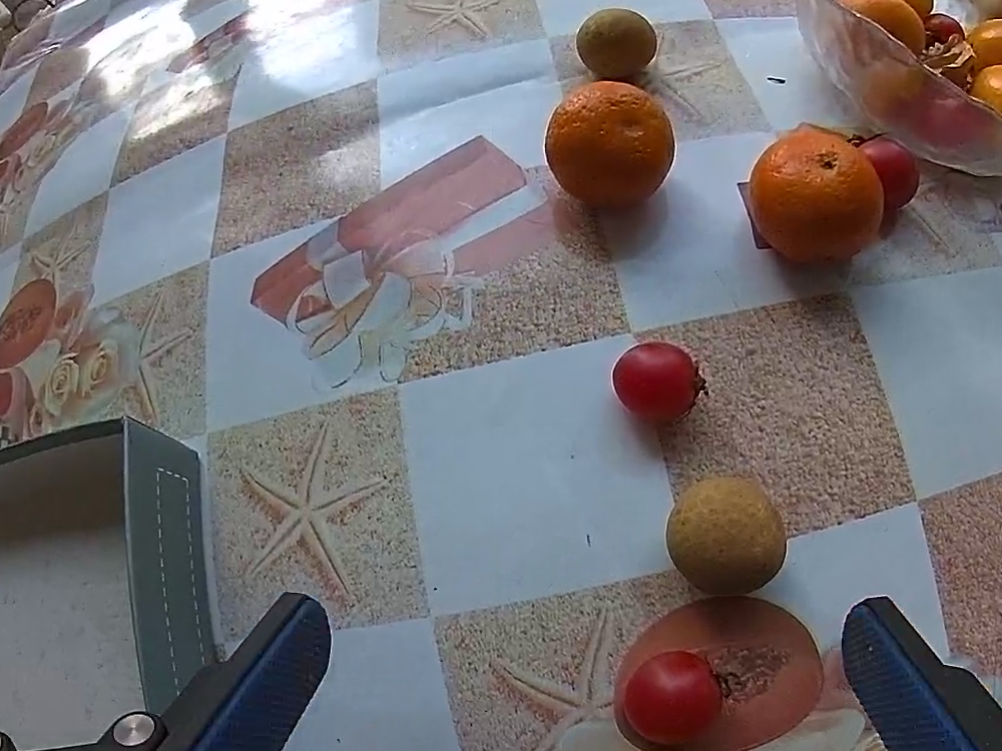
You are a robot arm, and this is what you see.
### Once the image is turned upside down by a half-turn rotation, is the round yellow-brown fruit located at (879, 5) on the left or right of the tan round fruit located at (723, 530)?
Left

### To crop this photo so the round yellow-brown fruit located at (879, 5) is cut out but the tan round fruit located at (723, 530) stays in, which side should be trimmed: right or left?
Right

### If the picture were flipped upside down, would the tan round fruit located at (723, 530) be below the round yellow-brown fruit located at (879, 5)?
No

